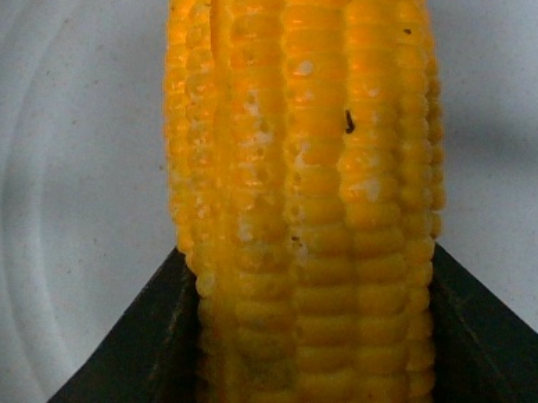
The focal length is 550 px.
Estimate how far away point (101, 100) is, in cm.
11.9
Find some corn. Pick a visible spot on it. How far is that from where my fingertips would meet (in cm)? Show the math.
Where the fingertips would meet: at (301, 244), depth ≈ 10.0 cm
Corn: at (305, 130), depth ≈ 7.1 cm
Forward = object depth − fingertip depth = 7.1 − 10.0 = -2.9 cm
Right of the fingertips ≈ -0.2 cm
Down from the fingertips ≈ -2.1 cm
Total distance = √(forward² + right² + down²) = √((-2.9)² + (-0.2)² + (-2.1)²) = 3.6 cm
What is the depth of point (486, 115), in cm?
12.3
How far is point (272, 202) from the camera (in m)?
0.071
